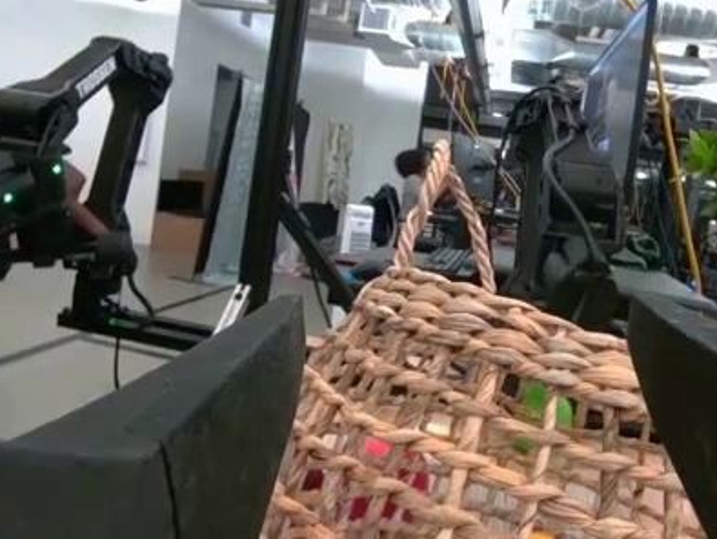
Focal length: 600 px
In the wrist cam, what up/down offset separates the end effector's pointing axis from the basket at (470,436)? 90 mm down
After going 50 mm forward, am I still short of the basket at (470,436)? yes
